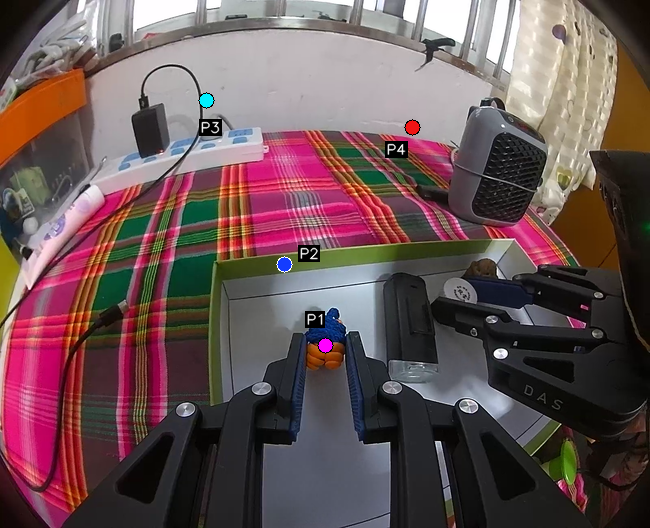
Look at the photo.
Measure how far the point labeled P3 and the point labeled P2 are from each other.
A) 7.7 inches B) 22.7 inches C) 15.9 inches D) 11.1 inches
C
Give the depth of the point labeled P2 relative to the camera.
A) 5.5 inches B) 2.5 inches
A
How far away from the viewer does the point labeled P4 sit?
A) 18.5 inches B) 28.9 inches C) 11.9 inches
A
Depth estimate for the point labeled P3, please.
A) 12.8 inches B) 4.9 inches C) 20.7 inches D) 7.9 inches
A
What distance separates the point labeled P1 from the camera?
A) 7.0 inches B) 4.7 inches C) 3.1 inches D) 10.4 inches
B
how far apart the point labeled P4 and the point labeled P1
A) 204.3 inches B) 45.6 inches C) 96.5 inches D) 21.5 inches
D
